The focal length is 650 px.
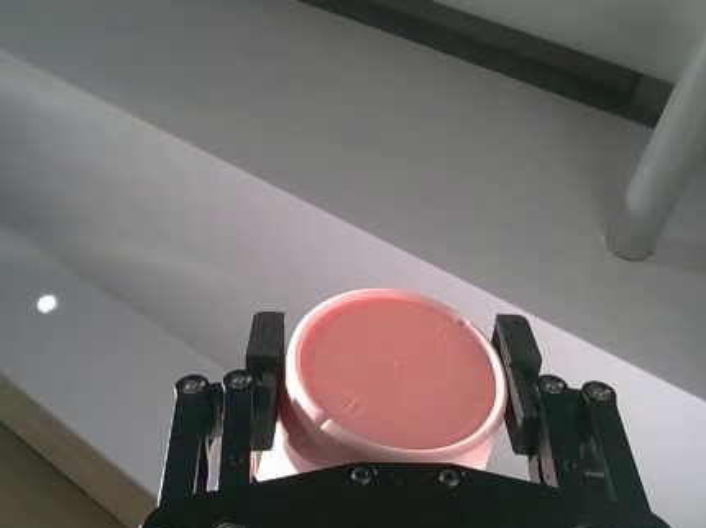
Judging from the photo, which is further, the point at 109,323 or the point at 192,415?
the point at 109,323

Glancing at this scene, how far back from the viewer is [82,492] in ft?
3.489

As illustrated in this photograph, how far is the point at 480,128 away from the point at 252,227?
1.014 feet

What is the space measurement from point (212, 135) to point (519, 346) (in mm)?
672

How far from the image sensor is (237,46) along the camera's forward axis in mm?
922

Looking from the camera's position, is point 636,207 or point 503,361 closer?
point 503,361

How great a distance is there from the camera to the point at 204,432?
0.138m

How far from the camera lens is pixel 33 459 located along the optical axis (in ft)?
3.575

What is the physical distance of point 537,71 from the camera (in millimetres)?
906

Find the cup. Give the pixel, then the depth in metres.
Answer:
(393,389), 0.150 metres

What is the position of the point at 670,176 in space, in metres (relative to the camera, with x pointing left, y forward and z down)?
(-0.288, 0.586, -0.080)

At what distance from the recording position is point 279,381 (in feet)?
0.520

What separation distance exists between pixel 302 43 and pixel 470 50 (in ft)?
0.798

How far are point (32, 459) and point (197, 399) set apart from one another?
1116mm

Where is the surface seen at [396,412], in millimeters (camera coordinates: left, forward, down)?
(-10, 145, 33)

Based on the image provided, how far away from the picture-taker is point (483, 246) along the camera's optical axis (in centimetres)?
66.7

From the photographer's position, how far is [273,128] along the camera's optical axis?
0.792 meters

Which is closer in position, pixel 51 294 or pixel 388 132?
pixel 388 132
